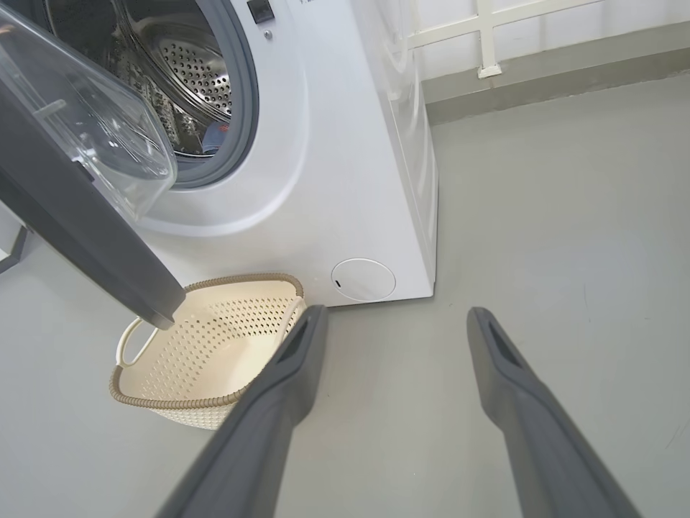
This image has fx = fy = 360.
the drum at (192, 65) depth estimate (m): 0.698
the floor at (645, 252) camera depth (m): 0.493
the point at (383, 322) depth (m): 0.591
